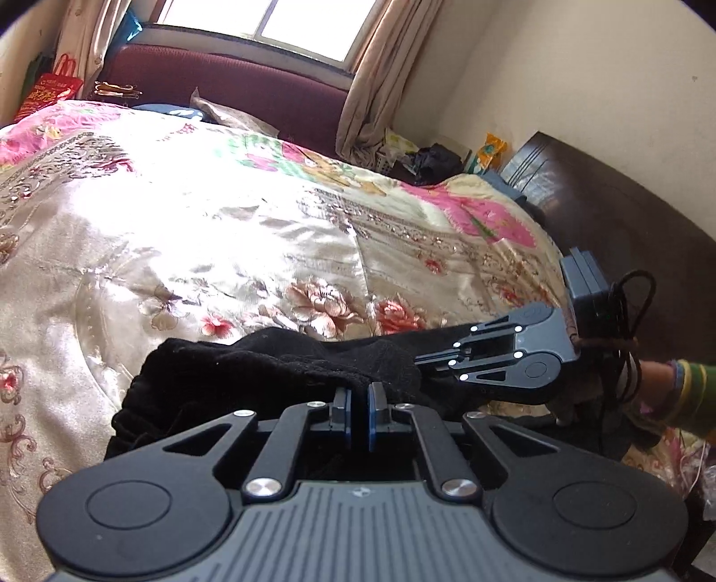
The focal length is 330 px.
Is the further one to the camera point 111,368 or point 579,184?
point 579,184

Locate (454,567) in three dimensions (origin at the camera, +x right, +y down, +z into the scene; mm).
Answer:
(15, 39, 39)

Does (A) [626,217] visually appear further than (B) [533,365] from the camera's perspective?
Yes

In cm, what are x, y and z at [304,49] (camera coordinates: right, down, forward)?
(-36.5, -173.5, 168.4)

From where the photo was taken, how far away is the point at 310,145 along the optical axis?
6.225 feet

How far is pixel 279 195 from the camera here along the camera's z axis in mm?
632

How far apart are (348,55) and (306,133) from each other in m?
0.687

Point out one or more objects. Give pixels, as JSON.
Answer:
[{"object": "striped sleeve", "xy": [689, 394]}]

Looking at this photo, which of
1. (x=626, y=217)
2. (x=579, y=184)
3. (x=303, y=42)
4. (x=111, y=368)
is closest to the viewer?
(x=111, y=368)

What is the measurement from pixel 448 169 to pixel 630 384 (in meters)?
1.642

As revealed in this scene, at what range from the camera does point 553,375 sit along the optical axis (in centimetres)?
21.2

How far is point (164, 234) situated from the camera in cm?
36.2

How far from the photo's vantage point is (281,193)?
0.646 meters

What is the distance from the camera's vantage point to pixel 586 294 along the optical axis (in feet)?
0.619

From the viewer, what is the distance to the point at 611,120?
40.14 inches

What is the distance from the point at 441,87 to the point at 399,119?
42.9 centimetres

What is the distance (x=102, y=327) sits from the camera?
0.228 metres

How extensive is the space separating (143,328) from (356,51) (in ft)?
7.733
